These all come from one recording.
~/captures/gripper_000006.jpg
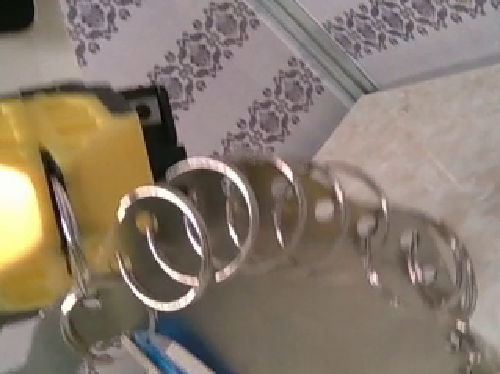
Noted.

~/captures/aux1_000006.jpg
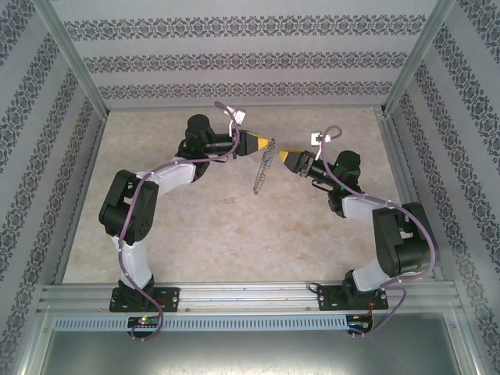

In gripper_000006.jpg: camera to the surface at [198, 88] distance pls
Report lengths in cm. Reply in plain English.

I'd estimate 83.7 centimetres.

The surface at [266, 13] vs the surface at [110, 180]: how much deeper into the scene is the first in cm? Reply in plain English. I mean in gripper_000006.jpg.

It's 73.0 centimetres farther away.

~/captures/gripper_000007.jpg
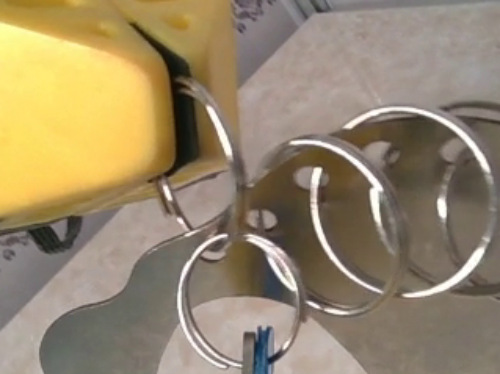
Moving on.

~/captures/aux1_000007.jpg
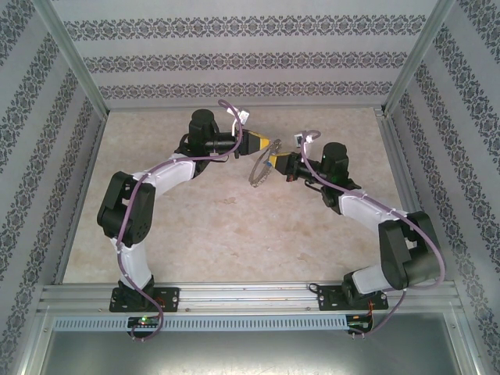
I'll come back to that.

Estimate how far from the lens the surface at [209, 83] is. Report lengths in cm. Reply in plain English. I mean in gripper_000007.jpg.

Roughly 8.8 centimetres.

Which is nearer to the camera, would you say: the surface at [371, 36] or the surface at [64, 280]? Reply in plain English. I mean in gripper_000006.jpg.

Closer: the surface at [64, 280]

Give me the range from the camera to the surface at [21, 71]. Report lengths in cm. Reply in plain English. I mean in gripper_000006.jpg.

I'd estimate 19.4 centimetres.

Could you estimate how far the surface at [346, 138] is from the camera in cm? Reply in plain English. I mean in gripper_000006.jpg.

Close to 79.7 centimetres.

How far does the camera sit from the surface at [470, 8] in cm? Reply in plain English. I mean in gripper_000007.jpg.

Roughly 58.5 centimetres from the viewpoint.

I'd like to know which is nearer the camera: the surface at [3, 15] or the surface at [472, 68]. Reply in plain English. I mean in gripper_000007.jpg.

Pretty sure it's the surface at [3, 15].

